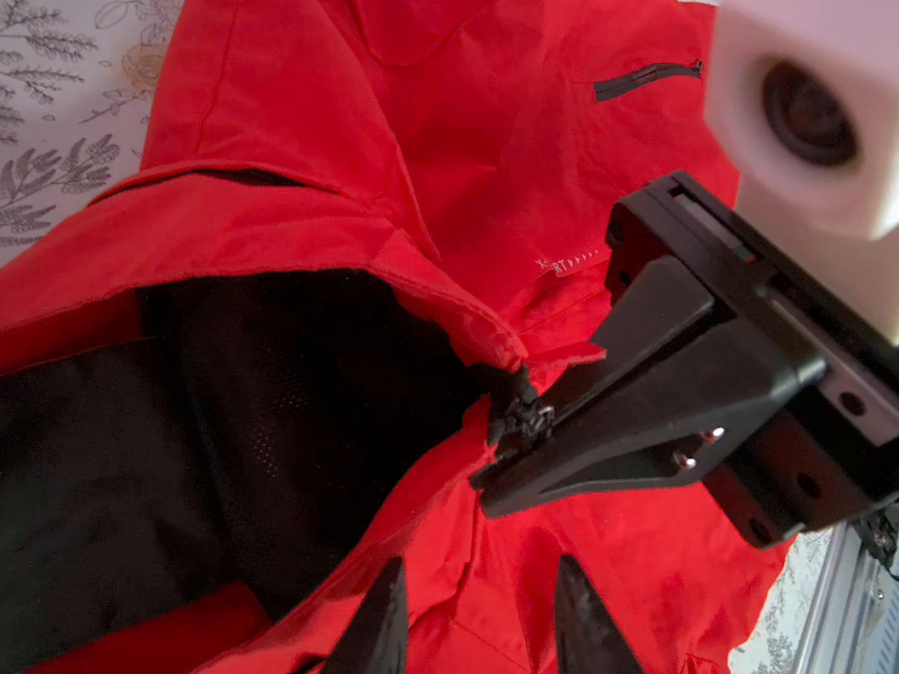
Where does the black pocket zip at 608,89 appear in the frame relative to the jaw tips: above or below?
above
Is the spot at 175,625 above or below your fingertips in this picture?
below
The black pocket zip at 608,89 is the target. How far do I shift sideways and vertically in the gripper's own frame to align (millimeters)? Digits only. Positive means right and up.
84, 85
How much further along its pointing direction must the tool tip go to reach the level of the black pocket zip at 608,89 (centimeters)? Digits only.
28.8
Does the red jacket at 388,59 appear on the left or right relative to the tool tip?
left
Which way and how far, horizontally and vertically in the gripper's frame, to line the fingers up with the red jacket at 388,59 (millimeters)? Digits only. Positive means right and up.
-64, 100
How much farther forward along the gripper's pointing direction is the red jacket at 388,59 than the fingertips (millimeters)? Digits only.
243
